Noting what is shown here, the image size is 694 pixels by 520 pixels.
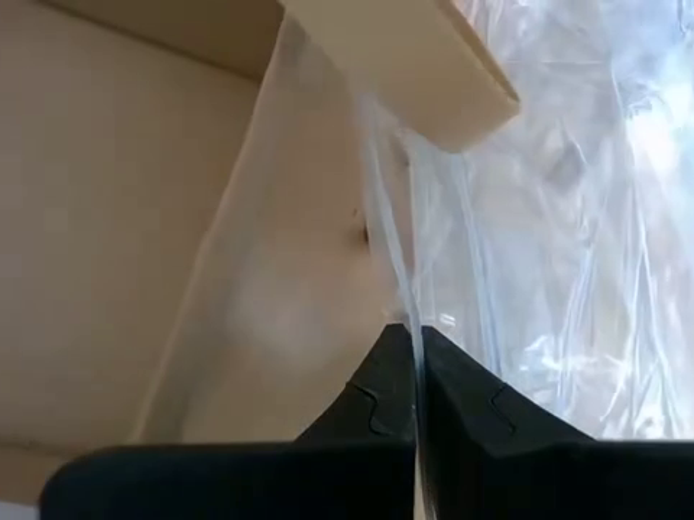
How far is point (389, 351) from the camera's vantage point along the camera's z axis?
87 millimetres

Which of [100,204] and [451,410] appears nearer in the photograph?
[451,410]

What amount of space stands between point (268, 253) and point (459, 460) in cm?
9.2

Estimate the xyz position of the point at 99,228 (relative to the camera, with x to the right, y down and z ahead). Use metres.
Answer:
(-0.068, -0.009, 0.132)

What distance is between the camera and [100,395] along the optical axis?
12.7 centimetres

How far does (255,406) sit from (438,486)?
0.070 meters

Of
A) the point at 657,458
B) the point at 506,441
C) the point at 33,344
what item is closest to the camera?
the point at 657,458

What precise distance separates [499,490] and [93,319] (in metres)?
0.116

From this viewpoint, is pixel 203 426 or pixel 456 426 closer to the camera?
pixel 456 426

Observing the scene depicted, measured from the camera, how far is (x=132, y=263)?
134mm

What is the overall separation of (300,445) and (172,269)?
0.367ft

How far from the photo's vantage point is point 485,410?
64 mm

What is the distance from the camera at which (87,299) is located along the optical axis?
13.0 centimetres

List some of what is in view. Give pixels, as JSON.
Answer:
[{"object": "clear plastic bag", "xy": [586, 246]}]

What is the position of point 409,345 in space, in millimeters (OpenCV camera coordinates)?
(12, 17, 90)

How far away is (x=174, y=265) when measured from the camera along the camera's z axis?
0.448 feet

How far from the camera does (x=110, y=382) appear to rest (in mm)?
128

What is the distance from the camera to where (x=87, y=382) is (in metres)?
0.127
